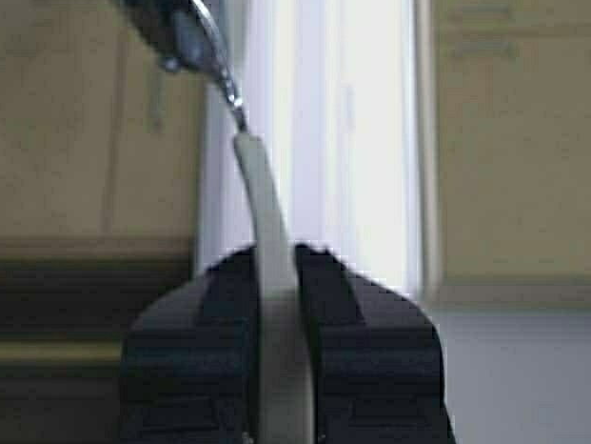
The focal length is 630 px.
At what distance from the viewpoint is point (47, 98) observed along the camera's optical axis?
953 mm

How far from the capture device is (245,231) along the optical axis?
825 mm

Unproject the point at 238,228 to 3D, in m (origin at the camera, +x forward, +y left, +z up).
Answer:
(0.830, 0.075, -0.008)

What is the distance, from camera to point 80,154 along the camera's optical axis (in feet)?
3.001

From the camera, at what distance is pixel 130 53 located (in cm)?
94.7

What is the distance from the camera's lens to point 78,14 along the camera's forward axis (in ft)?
3.227

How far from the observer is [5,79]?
3.204 ft

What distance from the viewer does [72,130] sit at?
0.929 metres

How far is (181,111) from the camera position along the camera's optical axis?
2.967 feet

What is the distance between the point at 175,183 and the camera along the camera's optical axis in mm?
874

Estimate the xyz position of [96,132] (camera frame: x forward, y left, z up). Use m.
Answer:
(0.920, 0.288, 0.129)
